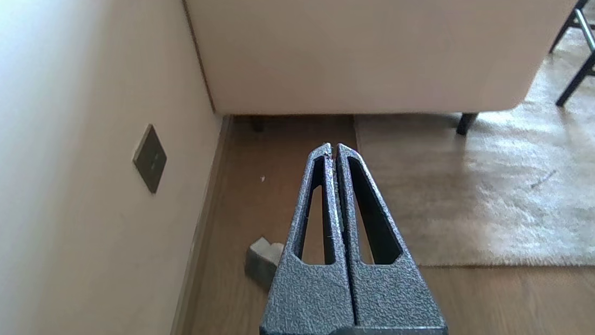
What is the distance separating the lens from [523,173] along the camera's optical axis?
38.68 inches

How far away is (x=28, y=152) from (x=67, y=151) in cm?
5.2

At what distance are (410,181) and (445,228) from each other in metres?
0.164

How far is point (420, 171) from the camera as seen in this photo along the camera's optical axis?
0.999 m

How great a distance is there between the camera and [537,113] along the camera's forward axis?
45.42 inches

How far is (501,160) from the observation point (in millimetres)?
1016

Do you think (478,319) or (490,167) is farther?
(490,167)

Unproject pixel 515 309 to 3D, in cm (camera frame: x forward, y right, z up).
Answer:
(74.4, 47.5, -31.0)

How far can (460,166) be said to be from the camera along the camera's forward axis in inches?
39.66

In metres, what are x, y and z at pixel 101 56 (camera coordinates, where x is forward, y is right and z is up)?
(0.443, -0.244, 0.138)

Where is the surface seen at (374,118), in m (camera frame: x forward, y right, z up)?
(1.149, 0.252, 0.158)

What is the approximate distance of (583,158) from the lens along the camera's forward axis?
3.335ft

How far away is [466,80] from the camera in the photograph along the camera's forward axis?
0.879 meters

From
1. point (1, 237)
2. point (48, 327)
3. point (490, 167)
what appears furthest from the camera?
point (490, 167)

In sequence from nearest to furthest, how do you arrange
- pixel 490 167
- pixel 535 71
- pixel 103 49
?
pixel 103 49 → pixel 535 71 → pixel 490 167

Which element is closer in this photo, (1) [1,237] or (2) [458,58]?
(1) [1,237]

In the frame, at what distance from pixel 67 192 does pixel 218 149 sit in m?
0.636

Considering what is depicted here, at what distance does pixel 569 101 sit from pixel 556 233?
1.956 ft

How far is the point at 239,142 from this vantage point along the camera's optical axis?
1.101 metres

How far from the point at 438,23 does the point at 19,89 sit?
0.759 m

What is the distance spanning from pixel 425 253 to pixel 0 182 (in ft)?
2.600

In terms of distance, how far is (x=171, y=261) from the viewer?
65.2 centimetres

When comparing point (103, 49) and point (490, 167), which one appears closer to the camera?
point (103, 49)
